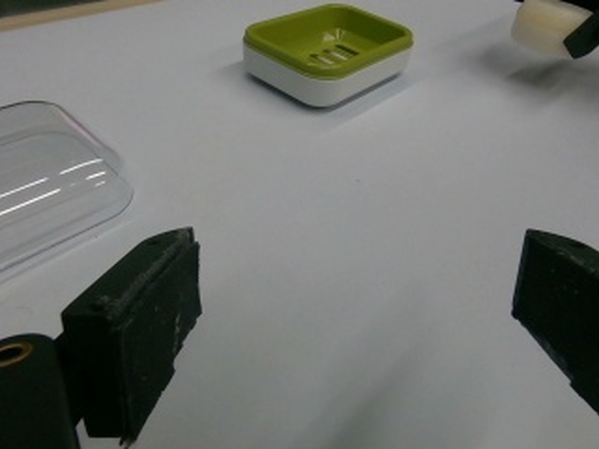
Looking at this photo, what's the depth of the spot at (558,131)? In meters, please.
0.321 meters
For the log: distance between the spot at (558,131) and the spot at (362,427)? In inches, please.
11.6 inches
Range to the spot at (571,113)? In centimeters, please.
34.7 centimeters
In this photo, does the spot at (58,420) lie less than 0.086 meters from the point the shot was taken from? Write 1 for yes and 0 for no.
1
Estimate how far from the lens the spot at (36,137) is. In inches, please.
10.0 inches
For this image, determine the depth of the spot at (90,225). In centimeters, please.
21.3 centimeters
